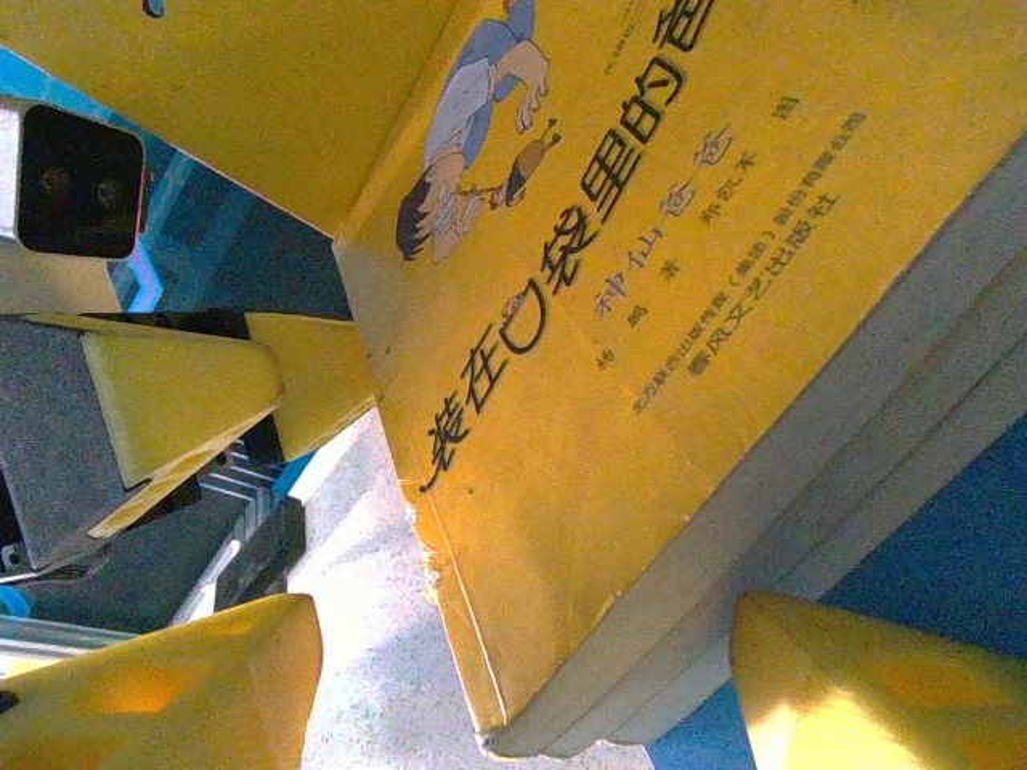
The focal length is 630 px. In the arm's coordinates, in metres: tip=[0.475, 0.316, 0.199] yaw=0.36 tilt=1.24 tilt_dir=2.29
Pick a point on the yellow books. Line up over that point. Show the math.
Yellow books: at (674, 321)
Spot straight below the gripper: (526, 625)
Gap right in the picture ≈ 0.036 m
Gap up in the picture ≈ 0.032 m
Picture right, in the arm's axes = (cos(yaw), sin(yaw)) = (cos(0.36), sin(0.36)) = (0.936, 0.352)
Picture up, in the arm's axes = (-sin(yaw), cos(yaw)) = (-0.352, 0.936)
Move = gap right × picture right + gap up × picture up = 0.036 × (0.936, 0.352) + 0.032 × (-0.352, 0.936) = (0.022, 0.043) m
Target = tip + move = (0.475, 0.316) + (0.022, 0.043) = (0.497, 0.359) m
Length of the move = √(0.022² + 0.043²) = 0.048 m
Lined up before moving (within 0.02 m)? 0.048 ≥ 0.02, so no
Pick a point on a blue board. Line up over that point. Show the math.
Blue board: at (947, 547)
Spot straight below the gripper: (526, 625)
Gap right in the picture ≈ 0.050 m
Gap up in the picture ≈ 0.008 m
Picture right, in the arm's axes = (cos(yaw), sin(yaw)) = (cos(0.36), sin(0.36)) = (0.936, 0.352)
Picture up, in the arm's axes = (-sin(yaw), cos(yaw)) = (-0.352, 0.936)
Move = gap right × picture right + gap up × picture up = 0.050 × (0.936, 0.352) + 0.008 × (-0.352, 0.936) = (0.044, 0.025) m
Target = tip + move = (0.475, 0.316) + (0.044, 0.025) = (0.519, 0.341) m
Length of the move = √(0.044² + 0.025²) = 0.051 m
Lined up before moving (within 0.02 m)? 0.051 ≥ 0.02, so no
